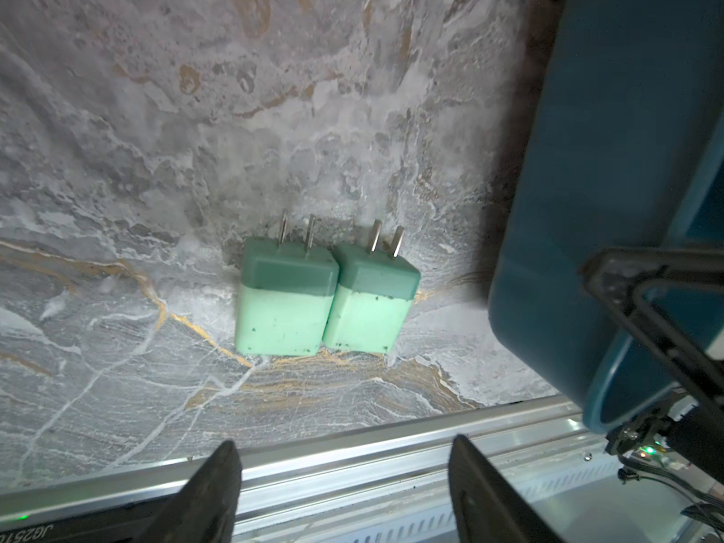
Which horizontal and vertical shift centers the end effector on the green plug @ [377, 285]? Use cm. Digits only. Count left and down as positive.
-1.5, -2.1

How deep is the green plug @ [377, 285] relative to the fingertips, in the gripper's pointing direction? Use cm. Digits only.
6.1

